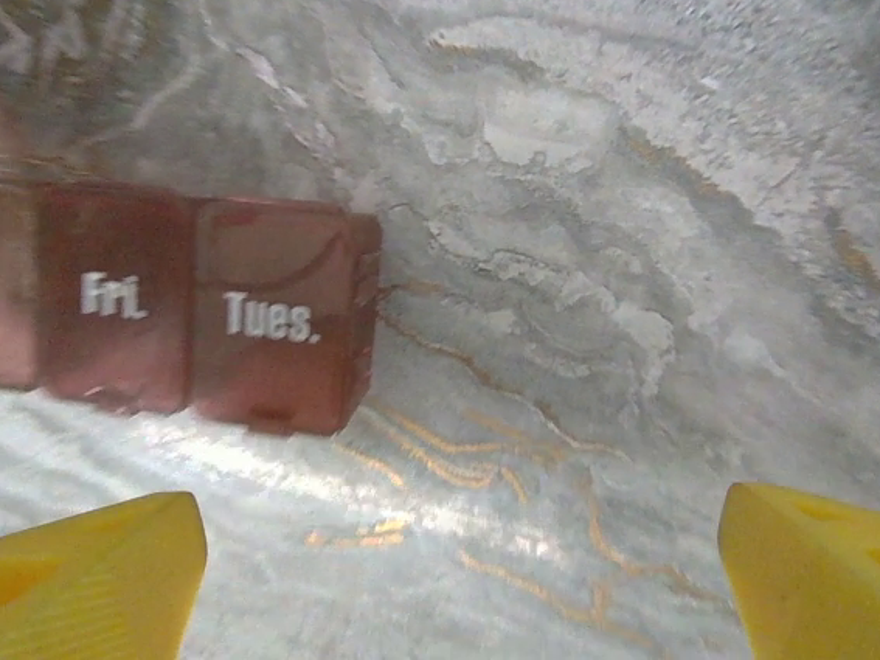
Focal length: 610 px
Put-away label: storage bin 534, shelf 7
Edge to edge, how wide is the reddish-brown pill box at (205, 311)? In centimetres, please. It measures about 3.0 cm.
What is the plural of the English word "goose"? Geese
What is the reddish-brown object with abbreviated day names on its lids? A pill box
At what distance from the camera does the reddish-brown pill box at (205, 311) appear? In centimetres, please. I'd say 10.1 cm.
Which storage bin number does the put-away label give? 534
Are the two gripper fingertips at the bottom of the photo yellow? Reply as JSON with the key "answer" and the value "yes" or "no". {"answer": "yes"}
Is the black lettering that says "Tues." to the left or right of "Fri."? To the right, but the lettering is white
